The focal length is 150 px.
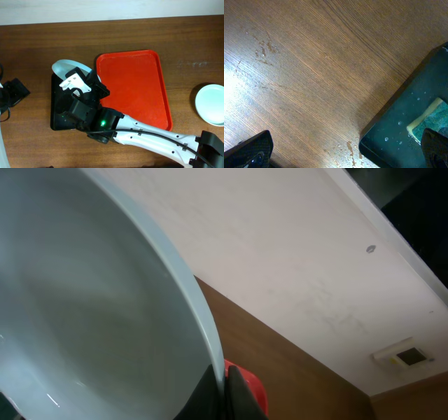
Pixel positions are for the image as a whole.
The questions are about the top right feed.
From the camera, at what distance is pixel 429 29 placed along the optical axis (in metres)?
0.29

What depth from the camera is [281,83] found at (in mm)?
318

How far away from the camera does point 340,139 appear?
0.33 meters

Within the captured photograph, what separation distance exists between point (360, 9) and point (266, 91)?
25.2cm

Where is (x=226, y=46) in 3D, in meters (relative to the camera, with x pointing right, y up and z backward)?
(-0.215, 0.073, -0.315)

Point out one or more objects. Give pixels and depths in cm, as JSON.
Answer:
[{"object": "black tray", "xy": [441, 80], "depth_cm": 29.5}]

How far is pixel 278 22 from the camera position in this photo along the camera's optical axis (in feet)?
0.99

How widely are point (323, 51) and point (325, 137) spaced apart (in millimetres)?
182

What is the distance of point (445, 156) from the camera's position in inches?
2.73

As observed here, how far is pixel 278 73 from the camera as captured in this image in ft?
1.04

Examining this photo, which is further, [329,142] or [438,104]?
[329,142]

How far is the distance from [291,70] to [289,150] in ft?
0.57

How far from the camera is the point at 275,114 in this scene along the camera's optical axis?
327 millimetres

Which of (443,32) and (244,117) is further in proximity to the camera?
(244,117)

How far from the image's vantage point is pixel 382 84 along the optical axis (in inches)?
12.08

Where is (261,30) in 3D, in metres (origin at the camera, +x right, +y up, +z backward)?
(-0.145, 0.104, -0.307)

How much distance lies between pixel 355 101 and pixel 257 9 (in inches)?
10.38
